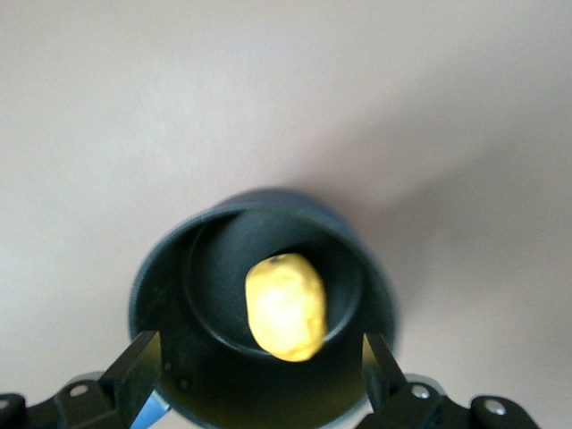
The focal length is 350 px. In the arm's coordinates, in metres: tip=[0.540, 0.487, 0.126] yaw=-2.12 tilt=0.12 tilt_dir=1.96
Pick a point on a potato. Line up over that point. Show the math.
Potato: pixel (286, 307)
Spot straight below the gripper: (280, 274)
Offset right in the image ≈ 0.004 m
Offset up in the image ≈ -0.021 m
Image right, in the arm's axes = (cos(yaw), sin(yaw)) = (cos(-2.12), sin(-2.12)) = (-0.522, -0.853)
Image up, in the arm's axes = (-sin(yaw), cos(yaw)) = (0.853, -0.522)
Move = offset right · image right + offset up · image up = 0.004 · (-0.522, -0.853) + (-0.021) · (0.853, -0.522) = (-0.020, 0.008) m
Target = tip + move = (0.540, 0.487) + (-0.020, 0.008) = (0.520, 0.495) m
Distance to move = √((-0.020)² + 0.008²) = 0.022 m
Already lined up (within 0.02 m)? 0.022 ≥ 0.02, so no
